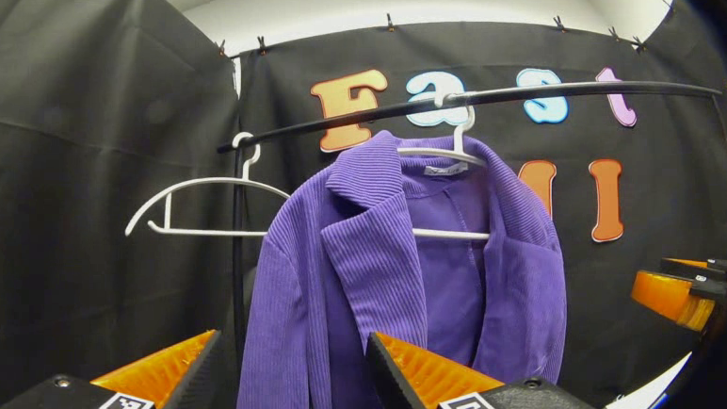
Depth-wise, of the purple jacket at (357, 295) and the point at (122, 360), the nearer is the purple jacket at (357, 295).
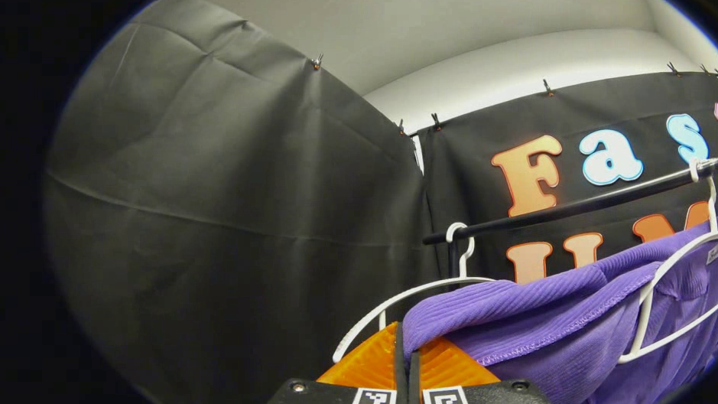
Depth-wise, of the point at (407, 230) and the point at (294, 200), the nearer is the point at (294, 200).
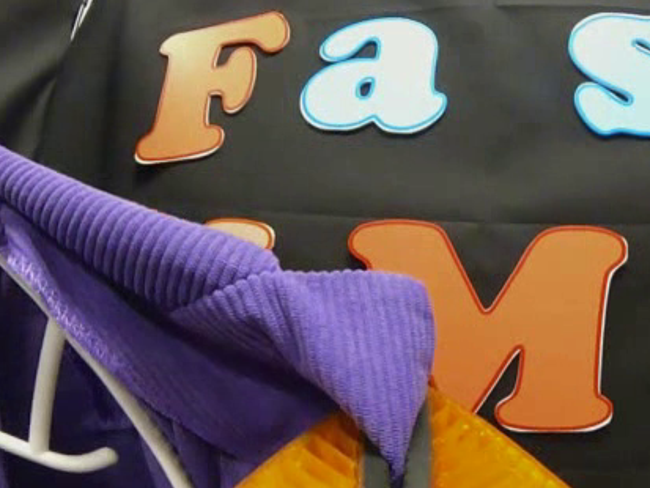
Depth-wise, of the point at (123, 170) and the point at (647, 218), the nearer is the point at (647, 218).
